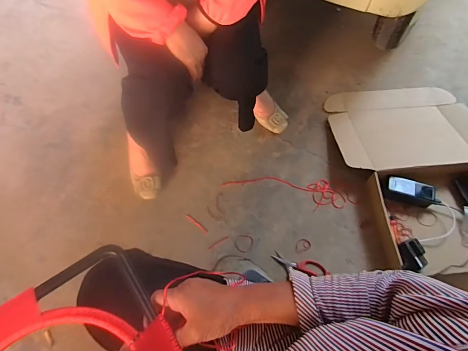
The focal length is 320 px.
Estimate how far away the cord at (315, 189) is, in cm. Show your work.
Opposite edges: (226, 182), (355, 203)
Physical size ≈ 38.3 cm
Size in the image = √((355 − 226)² + (203 − 182)²) = 131 px
Distance from the camera = focal length × physical size ÷ size in the image = 320 × 38.3 ÷ 131 = 93.6 cm
